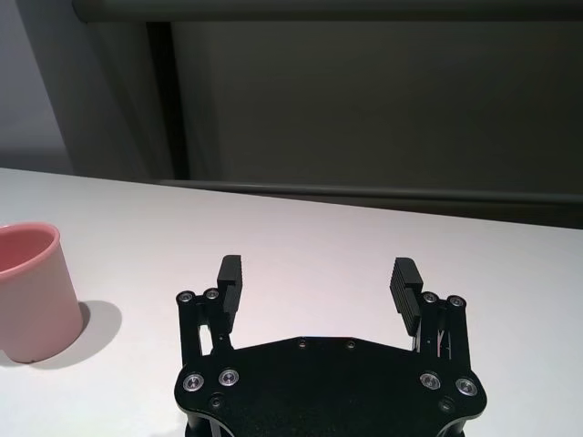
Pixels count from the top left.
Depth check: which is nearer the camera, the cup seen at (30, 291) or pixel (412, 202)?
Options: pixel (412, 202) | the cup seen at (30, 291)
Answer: the cup seen at (30, 291)
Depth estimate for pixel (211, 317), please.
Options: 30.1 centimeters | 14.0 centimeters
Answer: 14.0 centimeters
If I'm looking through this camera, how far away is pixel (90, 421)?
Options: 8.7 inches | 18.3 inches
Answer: 8.7 inches
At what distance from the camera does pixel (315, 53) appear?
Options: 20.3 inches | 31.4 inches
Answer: 31.4 inches
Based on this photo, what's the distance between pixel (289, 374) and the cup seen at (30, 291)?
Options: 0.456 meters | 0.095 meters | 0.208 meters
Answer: 0.208 meters
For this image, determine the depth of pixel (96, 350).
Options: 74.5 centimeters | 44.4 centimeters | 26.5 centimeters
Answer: 26.5 centimeters
